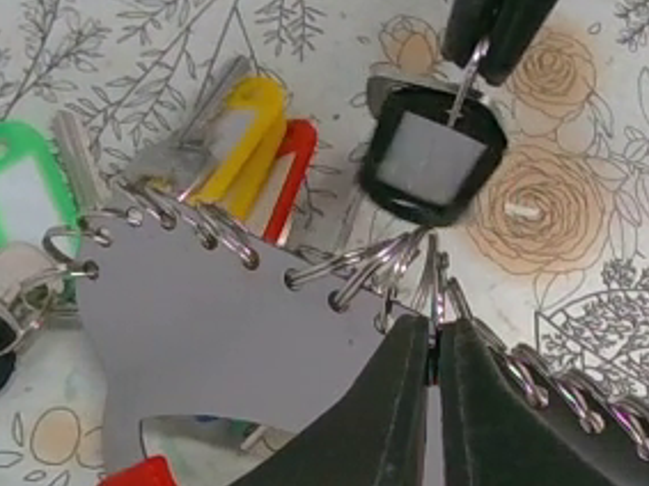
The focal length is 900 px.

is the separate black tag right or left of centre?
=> right
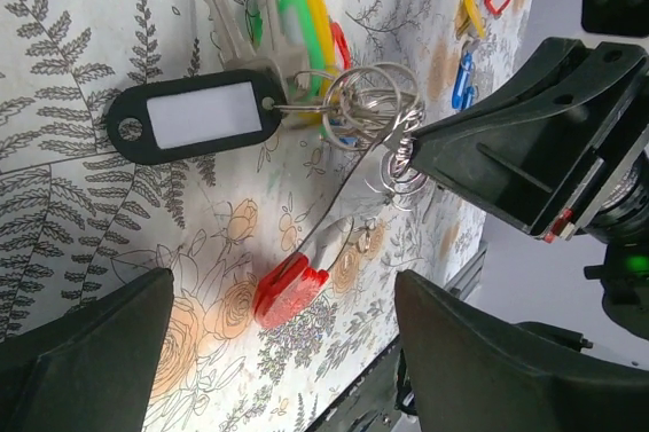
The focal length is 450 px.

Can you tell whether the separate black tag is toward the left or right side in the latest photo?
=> left
